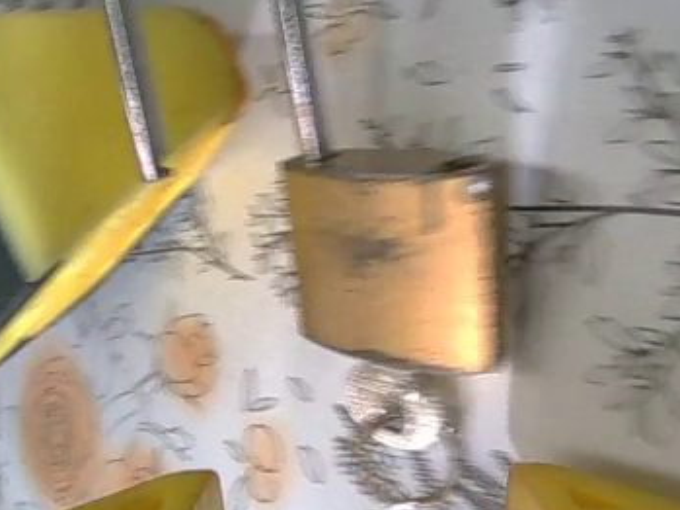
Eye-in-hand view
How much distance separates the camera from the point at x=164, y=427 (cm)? The point at x=164, y=427 sits about 15.5 cm away.
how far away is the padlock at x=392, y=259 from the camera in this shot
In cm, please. I'd estimate 9.2 cm.
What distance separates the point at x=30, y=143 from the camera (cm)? That's 9.4 cm.
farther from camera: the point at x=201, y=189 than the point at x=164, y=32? yes
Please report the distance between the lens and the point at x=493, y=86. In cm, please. Around 10.1 cm.
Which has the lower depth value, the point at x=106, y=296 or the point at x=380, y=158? Looks like the point at x=380, y=158.
